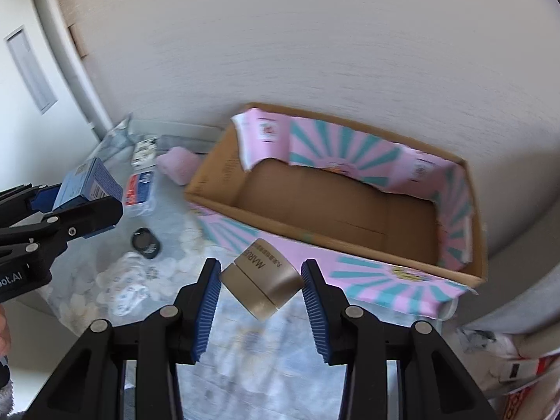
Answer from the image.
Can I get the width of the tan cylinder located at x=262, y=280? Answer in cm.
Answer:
2.9 cm, roughly.
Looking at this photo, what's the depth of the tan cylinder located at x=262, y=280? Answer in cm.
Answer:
Estimated at 10.4 cm.
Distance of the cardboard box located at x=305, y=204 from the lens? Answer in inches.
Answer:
It's 12.8 in away.
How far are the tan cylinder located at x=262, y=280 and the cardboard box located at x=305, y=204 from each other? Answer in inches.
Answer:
I'd say 9.1 in.
